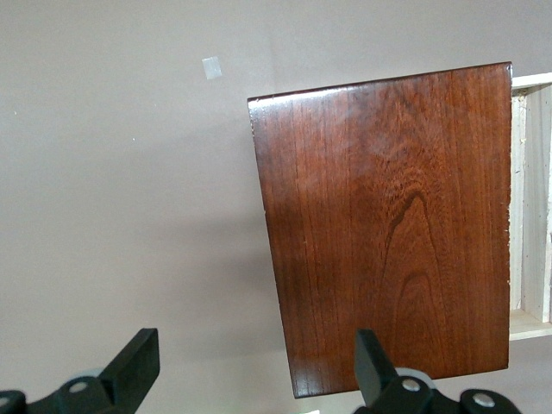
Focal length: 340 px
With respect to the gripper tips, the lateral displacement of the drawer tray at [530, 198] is 0.332 meters to the right.
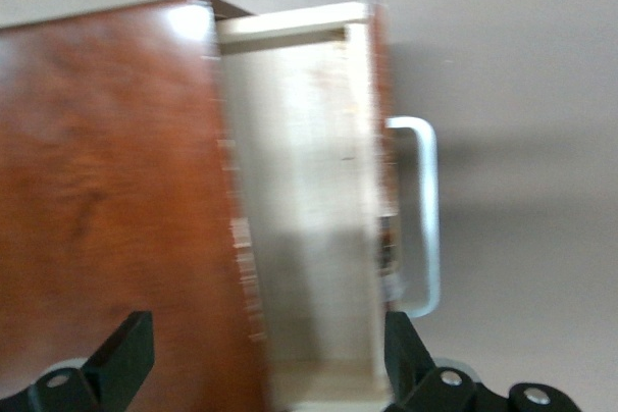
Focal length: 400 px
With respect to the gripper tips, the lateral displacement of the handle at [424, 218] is 0.159 meters to the right.
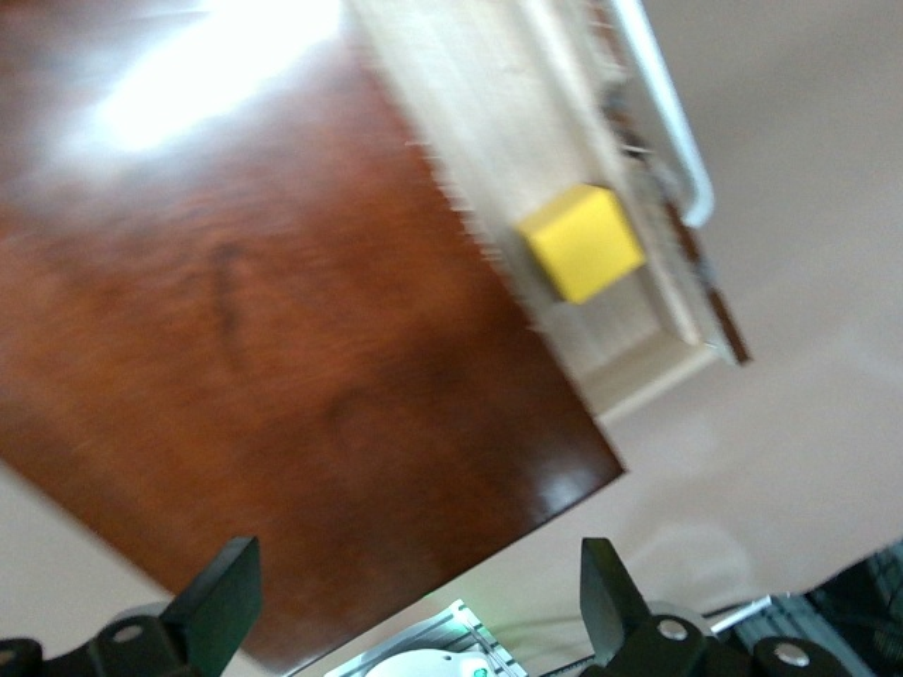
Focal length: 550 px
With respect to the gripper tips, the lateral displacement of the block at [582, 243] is 0.081 meters to the right.
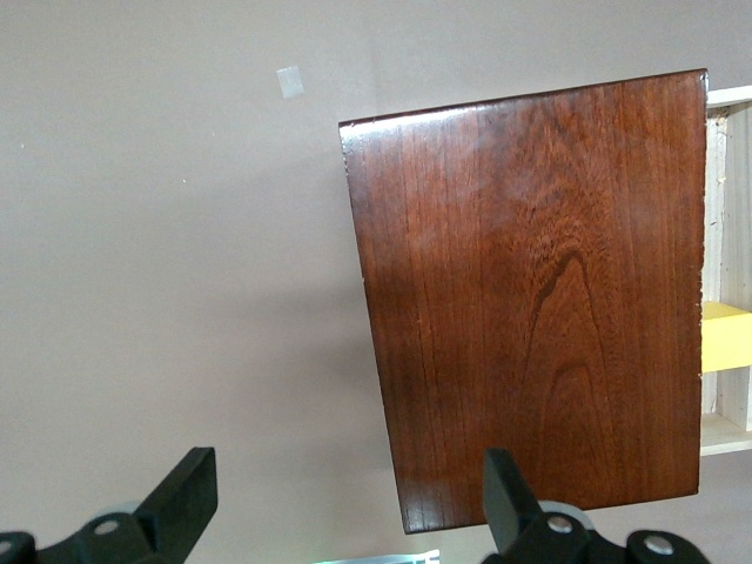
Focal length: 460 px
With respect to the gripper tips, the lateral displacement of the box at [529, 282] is 0.122 meters to the right.
